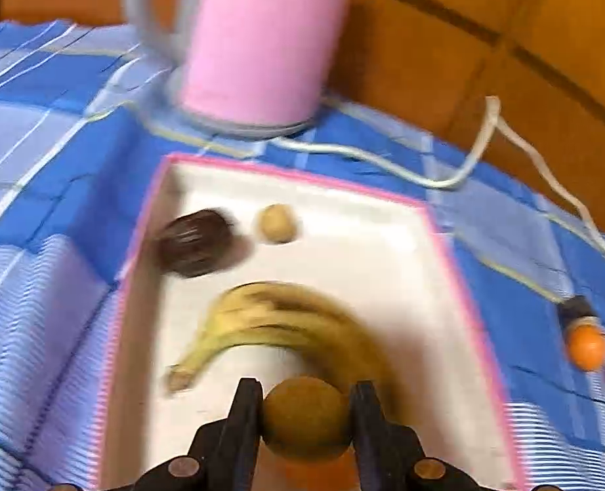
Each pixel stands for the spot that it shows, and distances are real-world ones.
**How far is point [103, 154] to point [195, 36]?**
~120 mm

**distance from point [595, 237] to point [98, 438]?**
~603 mm

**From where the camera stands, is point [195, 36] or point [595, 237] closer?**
point [195, 36]

